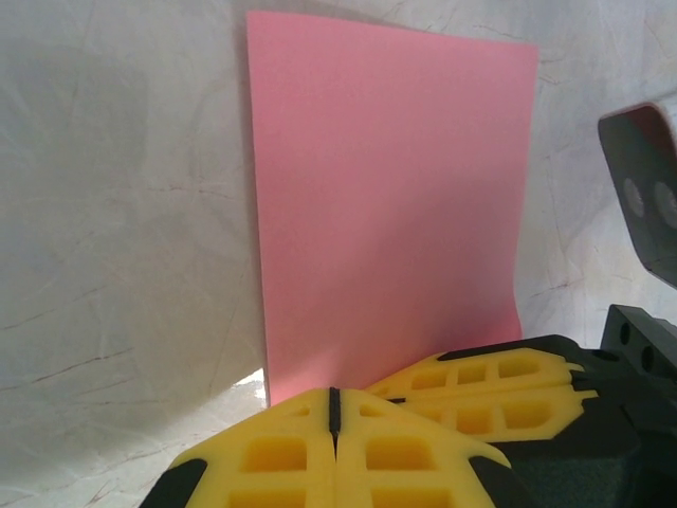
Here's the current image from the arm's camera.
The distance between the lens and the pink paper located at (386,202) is 4.3 inches.
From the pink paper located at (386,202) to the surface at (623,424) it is 2.7 inches.
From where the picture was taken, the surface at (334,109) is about 3.7 inches away.
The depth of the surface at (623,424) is 3.1 inches.
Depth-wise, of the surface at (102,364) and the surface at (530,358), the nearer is the surface at (102,364).
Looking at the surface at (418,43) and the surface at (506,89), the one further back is the surface at (506,89).
